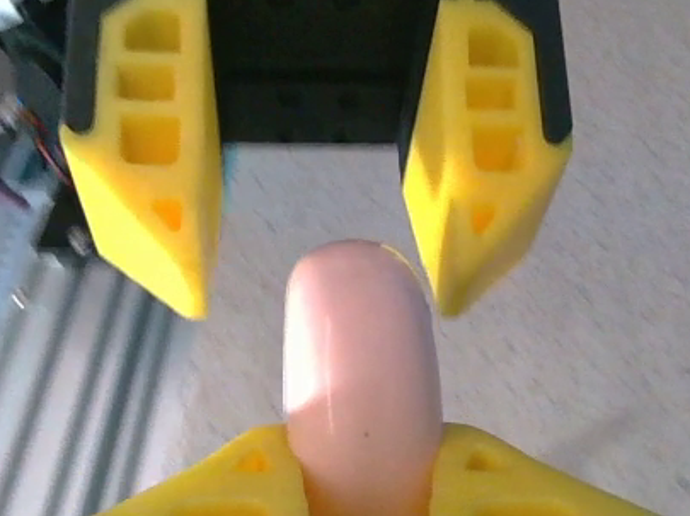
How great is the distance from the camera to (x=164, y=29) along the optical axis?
5.17 inches

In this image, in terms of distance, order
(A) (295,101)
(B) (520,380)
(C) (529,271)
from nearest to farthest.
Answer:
(A) (295,101) → (B) (520,380) → (C) (529,271)

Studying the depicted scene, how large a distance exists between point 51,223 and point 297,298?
1.368 ft

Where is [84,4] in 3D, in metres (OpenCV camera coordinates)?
(-0.051, -0.050, 0.128)

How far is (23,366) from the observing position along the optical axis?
1.362ft

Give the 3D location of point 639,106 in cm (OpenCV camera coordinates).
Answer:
(22.3, -11.5, 49.2)

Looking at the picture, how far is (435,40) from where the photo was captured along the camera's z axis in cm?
13.6

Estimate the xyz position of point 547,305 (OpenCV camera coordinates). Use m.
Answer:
(0.126, 0.029, 0.413)

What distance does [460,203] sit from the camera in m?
0.121

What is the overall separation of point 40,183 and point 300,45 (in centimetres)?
38.9

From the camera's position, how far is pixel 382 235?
1.469 ft

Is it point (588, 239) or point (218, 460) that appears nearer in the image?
point (218, 460)

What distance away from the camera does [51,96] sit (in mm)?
398

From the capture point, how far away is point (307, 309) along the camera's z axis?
0.280 feet

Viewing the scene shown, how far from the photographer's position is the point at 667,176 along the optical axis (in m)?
0.457

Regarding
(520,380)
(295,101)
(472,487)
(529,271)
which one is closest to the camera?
(472,487)

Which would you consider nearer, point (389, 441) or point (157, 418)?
point (389, 441)

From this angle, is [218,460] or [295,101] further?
[295,101]

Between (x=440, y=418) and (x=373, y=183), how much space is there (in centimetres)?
39.2

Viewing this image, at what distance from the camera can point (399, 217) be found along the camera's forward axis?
455 mm

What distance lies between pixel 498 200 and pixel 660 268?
1.133ft

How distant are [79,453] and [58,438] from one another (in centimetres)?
1.7

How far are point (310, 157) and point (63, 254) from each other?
0.181 metres
